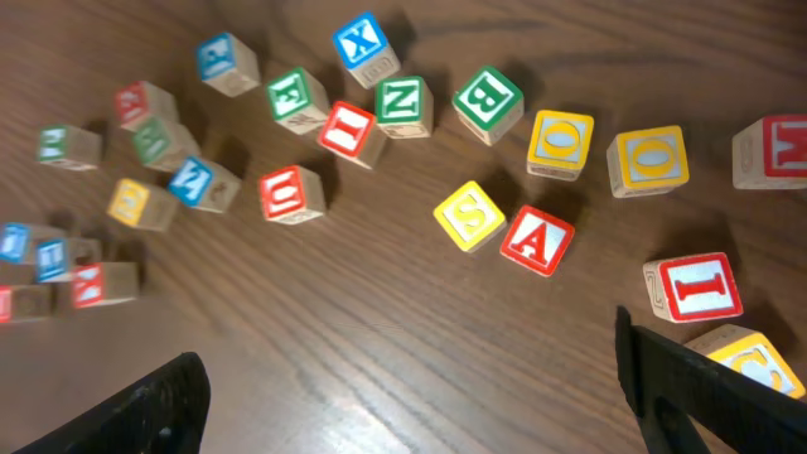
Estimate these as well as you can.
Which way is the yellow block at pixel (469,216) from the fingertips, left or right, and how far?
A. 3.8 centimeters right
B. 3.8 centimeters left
A
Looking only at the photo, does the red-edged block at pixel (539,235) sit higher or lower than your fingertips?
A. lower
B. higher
B
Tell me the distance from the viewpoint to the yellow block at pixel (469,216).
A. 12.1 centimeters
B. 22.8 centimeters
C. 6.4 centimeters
B
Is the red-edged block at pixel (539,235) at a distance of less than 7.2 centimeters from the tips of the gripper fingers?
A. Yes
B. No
B
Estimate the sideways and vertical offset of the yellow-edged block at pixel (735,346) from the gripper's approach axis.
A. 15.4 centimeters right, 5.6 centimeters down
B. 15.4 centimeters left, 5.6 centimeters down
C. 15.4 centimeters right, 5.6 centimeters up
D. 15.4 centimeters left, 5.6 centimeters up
A
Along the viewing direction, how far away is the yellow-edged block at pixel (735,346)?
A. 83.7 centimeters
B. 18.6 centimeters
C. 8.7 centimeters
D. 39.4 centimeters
B
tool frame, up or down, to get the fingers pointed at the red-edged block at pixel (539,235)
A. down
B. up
A
